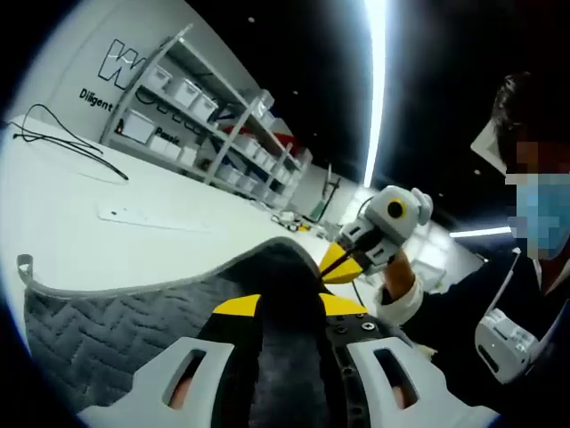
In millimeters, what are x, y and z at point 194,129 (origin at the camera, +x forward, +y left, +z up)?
(2397, 1410, 1264)

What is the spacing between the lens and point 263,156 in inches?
129.30

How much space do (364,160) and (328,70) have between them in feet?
9.534

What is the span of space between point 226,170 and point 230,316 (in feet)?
10.409

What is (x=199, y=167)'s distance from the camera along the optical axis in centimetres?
282.2

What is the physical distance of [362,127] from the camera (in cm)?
317.5

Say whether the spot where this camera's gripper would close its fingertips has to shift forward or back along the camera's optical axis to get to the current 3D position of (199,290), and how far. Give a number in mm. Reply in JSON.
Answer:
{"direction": "forward", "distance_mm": 46}

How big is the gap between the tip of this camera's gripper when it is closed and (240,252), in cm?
27.6

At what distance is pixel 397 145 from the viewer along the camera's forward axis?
316.2 cm

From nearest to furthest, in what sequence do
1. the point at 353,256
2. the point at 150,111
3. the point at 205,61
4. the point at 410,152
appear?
the point at 353,256, the point at 205,61, the point at 150,111, the point at 410,152

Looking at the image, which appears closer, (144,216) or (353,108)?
(144,216)

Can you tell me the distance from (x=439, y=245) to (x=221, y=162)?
6.779m

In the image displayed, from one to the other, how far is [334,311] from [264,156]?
3.422m

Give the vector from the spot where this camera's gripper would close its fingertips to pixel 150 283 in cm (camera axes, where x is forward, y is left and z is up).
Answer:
(2.2, 13.9, -2.2)

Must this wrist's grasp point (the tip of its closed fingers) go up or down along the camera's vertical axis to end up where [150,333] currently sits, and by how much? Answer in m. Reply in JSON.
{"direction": "down", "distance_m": 0.034}

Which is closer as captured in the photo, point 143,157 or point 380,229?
point 380,229

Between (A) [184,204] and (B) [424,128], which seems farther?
(B) [424,128]

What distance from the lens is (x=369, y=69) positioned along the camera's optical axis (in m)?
1.762

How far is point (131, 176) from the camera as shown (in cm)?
39.3

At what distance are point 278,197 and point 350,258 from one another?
4681 millimetres

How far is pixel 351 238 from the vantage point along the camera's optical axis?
237 millimetres

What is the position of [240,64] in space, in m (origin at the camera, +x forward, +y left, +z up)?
(2.346, 0.802, 2.474)

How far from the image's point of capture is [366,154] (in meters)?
4.175

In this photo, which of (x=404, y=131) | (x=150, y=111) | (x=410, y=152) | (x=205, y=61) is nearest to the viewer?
(x=205, y=61)

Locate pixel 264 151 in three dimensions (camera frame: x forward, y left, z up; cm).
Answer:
(321.2, 43.0, 111.0)

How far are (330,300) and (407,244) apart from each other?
21.231 feet

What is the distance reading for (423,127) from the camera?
222.8 centimetres
